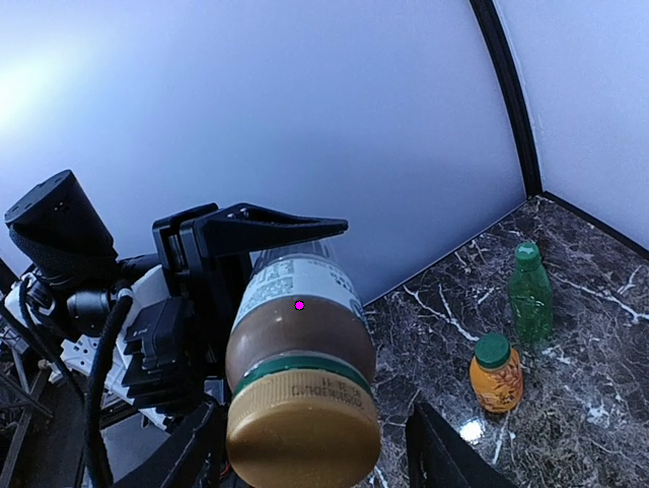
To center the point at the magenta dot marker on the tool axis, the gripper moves 0.5 cm to the left and 2.6 cm up.
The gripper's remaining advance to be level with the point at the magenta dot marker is 2.4 cm.
